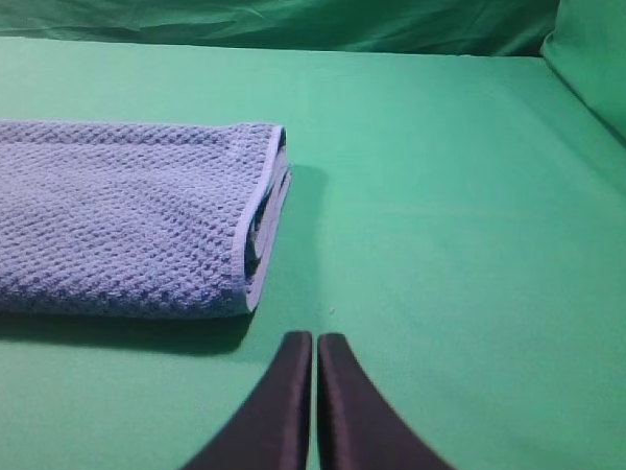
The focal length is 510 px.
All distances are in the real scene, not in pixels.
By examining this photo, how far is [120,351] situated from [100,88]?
38.5 cm

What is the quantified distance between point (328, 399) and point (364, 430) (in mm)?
13

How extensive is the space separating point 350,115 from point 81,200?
0.270 meters

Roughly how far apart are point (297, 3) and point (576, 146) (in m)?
0.398

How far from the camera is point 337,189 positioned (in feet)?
1.344

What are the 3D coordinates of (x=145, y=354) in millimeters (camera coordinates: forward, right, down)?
(284, -91, 65)

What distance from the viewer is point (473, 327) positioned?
29.6 cm

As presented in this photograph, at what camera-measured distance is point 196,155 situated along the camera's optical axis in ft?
1.317

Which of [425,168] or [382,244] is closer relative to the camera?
[382,244]

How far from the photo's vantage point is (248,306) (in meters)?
0.291

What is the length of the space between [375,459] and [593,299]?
0.953 feet

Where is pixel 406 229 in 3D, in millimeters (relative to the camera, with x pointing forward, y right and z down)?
(368, 67, -4)

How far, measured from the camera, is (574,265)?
1.105ft

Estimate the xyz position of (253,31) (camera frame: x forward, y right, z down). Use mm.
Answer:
(700, -82, -278)

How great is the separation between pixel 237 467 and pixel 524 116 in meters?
0.511

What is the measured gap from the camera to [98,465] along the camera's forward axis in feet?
0.773

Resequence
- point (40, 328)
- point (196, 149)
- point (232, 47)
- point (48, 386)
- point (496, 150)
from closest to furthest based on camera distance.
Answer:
point (48, 386) → point (40, 328) → point (196, 149) → point (496, 150) → point (232, 47)

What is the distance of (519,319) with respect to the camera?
0.302m

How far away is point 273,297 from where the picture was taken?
31.7 cm

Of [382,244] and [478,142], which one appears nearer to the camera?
[382,244]

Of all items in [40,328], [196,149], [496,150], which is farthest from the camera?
[496,150]

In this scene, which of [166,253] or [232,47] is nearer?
[166,253]

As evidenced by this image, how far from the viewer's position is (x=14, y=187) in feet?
1.214
